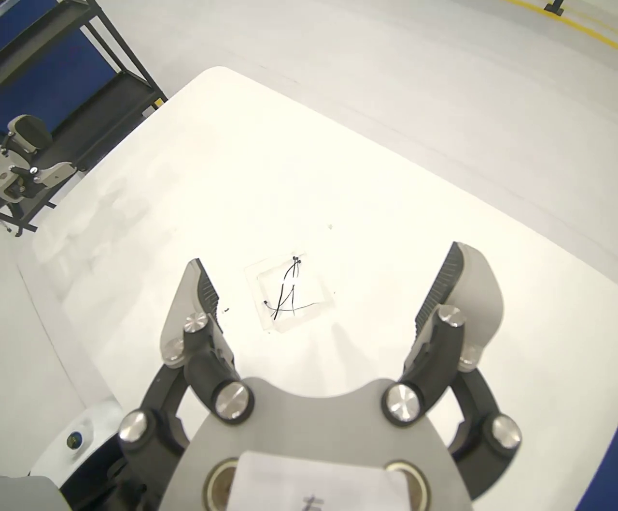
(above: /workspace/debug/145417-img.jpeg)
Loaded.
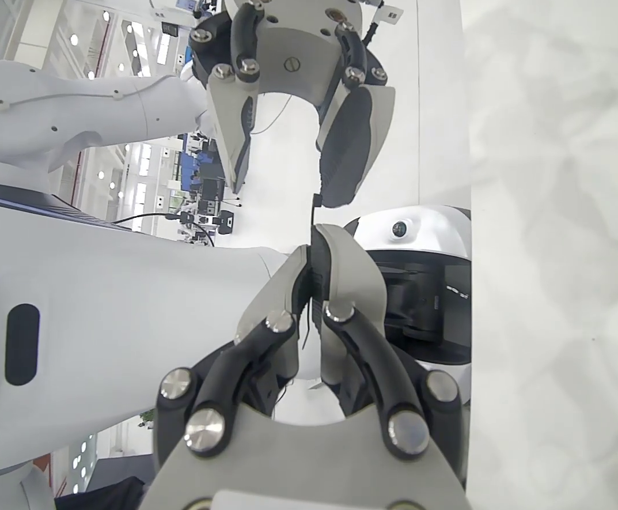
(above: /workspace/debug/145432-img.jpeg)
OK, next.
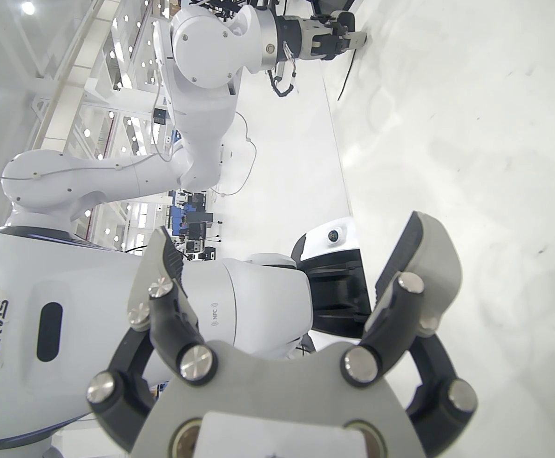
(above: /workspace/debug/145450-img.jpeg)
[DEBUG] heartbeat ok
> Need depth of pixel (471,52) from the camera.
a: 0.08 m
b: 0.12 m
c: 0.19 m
c: 0.19 m
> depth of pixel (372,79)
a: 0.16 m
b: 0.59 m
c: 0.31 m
c: 0.31 m
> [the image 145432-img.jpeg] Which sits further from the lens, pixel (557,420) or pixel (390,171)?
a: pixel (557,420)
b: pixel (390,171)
b: pixel (390,171)
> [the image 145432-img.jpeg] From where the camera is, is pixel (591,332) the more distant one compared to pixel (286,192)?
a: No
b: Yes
a: No
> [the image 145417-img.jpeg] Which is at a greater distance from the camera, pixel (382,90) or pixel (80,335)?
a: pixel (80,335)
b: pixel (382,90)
b: pixel (382,90)
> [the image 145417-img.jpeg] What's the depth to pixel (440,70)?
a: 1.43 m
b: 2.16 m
a: 1.43 m
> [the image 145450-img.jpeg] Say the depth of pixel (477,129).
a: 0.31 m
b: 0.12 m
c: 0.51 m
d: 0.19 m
d: 0.19 m
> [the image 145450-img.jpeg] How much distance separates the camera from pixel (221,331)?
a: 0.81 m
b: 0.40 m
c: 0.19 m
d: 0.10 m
b: 0.40 m
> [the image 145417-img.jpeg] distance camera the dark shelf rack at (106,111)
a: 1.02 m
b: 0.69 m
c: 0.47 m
a: 1.02 m
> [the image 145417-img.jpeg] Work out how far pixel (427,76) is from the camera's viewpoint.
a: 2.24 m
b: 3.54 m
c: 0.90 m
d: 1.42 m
d: 1.42 m
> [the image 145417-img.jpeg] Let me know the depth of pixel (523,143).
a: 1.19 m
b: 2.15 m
a: 1.19 m
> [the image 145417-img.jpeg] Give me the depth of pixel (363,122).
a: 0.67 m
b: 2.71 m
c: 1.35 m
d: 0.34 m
c: 1.35 m
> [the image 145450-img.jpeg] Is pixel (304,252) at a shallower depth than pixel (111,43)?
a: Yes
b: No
a: Yes
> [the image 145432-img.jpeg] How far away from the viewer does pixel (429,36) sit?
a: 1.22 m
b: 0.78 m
a: 1.22 m
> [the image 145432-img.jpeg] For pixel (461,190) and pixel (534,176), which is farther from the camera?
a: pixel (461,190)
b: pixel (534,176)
a: pixel (461,190)
